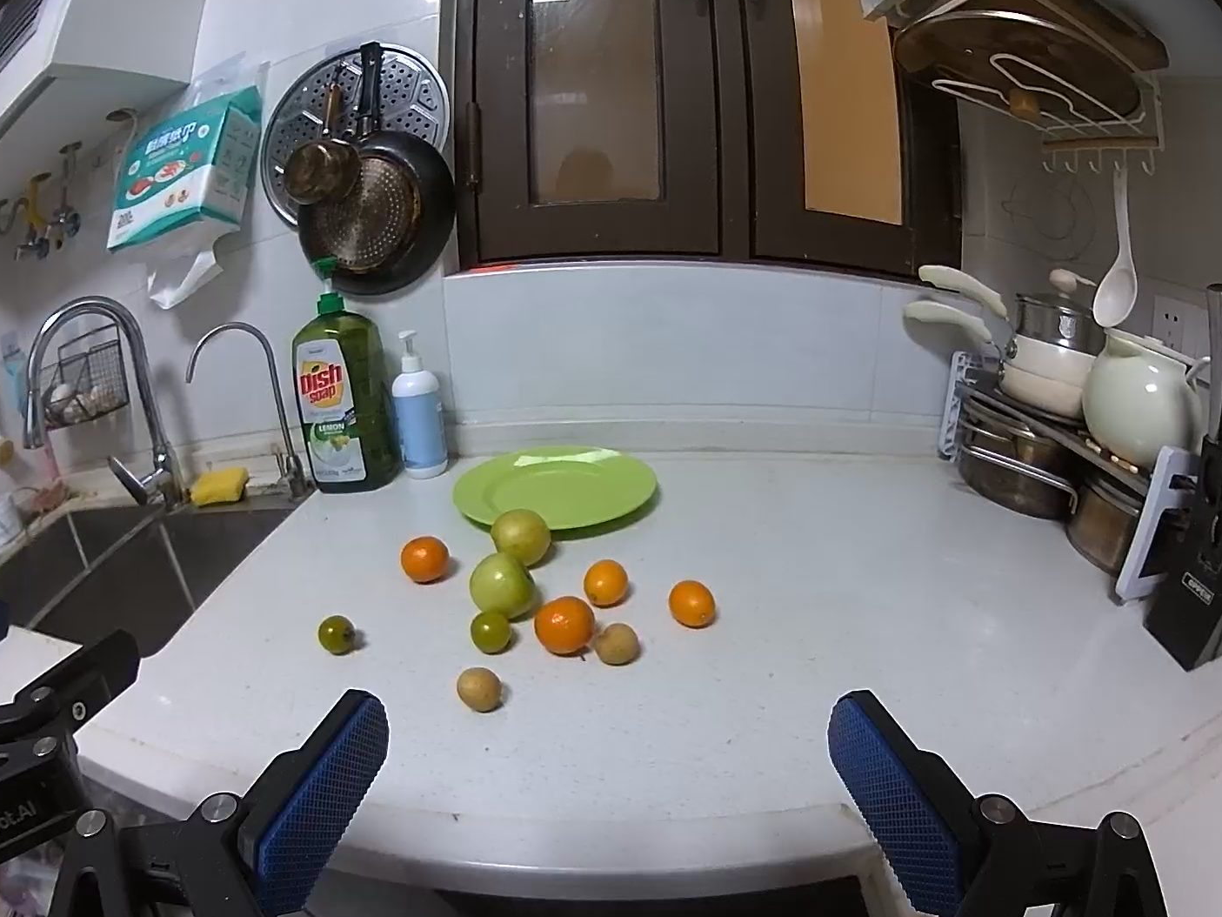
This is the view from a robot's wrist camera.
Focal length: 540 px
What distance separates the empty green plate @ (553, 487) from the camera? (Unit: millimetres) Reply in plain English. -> Looking through the camera, the empty green plate @ (553, 487) is about 606mm away.
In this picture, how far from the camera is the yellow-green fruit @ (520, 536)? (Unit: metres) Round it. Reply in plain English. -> The camera is separated from the yellow-green fruit @ (520, 536) by 0.44m.
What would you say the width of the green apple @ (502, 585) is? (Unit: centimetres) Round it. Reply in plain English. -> Width-wise, the green apple @ (502, 585) comes in at 5cm.
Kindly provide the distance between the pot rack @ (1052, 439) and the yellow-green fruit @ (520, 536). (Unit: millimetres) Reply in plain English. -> In the real scene, the pot rack @ (1052, 439) and the yellow-green fruit @ (520, 536) are separated by 614mm, point to point.
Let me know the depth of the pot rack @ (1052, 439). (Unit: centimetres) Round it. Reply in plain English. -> In camera coordinates, the pot rack @ (1052, 439) has a depth of 47cm.
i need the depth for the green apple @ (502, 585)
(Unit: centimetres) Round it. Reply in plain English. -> The range from the camera to the green apple @ (502, 585) is 38cm.
